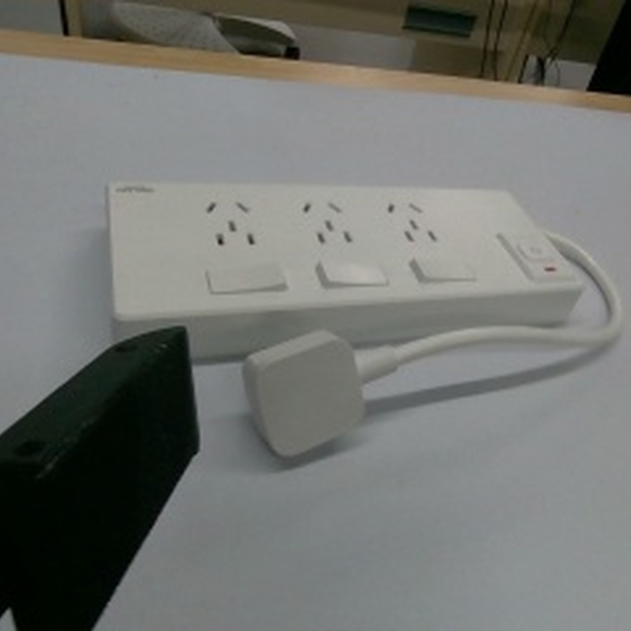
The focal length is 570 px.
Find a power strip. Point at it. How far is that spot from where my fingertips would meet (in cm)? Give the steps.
Where the fingertips would meet: at (432, 353), depth: about 11.4 cm
Power strip: at (253, 264), depth: about 23.3 cm
Ahead = object depth - fingertip depth = 23.3 - 11.4 = 11.9 cm
Right of the fingertips: about -6.3 cm
Down from the fingertips: about -2.9 cm
Distance = sqrt(ahead^2 + right^2 + down^2) = sqrt(11.9^2 + (-6.3)^2 + (-2.9)^2) = 13.8 cm
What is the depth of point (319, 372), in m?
0.19
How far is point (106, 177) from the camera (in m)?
0.29
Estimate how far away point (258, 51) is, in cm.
207.9
